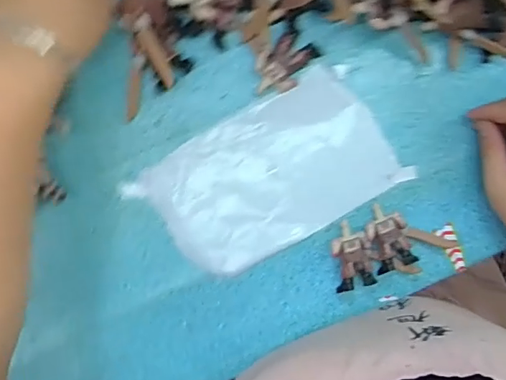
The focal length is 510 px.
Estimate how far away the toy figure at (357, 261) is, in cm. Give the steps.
Edge pixels: (341, 223), (353, 288)
True size ≈ 5.8 cm
Size in pixels = √((353 - 341)² + (288 - 223)²) = 66 px
Depth = focal length × true size / size in pixels = 510 × 5.8 / 66 = 44.8 cm
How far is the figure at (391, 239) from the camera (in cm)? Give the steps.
Edge pixels: (376, 203), (395, 271)
True size ≈ 6.1 cm
Size in pixels = √((395 - 376)² + (271 - 203)²) = 71 px
Depth = focal length × true size / size in pixels = 510 × 6.1 / 71 = 43.8 cm
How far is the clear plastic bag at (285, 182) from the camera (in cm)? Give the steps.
Edge pixels: (170, 234), (373, 114)
True size ≈ 20.2 cm
Size in pixels = √((373 - 170)² + (234 - 114)²) = 236 px
Depth = focal length × true size / size in pixels = 510 × 20.2 / 236 = 43.7 cm
